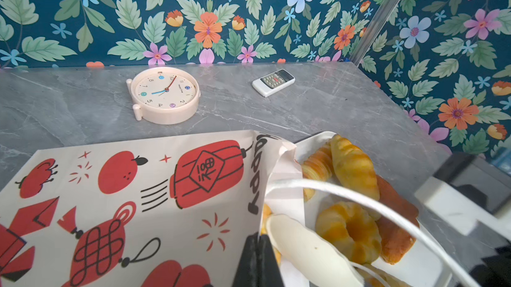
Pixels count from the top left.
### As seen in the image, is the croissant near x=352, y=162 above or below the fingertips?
above

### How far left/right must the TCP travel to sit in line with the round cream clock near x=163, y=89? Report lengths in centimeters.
left: 18.5

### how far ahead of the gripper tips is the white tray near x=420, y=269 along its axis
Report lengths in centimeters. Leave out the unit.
14.1

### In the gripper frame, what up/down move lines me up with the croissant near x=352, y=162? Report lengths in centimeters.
down: 11.4

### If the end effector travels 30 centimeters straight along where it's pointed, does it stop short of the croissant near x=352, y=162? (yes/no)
no

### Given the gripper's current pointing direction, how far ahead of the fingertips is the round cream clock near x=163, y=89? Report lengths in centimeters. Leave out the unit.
33.9

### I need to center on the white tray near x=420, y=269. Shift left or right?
right

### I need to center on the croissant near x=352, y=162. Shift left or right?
right

